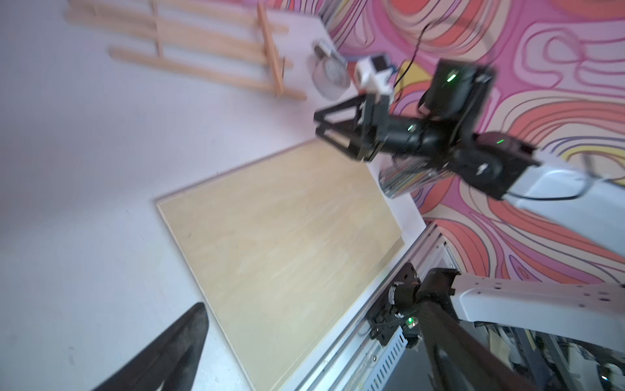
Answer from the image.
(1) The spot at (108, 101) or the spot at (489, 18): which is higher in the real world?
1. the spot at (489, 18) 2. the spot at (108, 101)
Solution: 1
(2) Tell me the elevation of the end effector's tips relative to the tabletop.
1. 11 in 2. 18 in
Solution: 1
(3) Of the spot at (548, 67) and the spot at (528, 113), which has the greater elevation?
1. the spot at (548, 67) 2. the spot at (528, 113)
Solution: 1
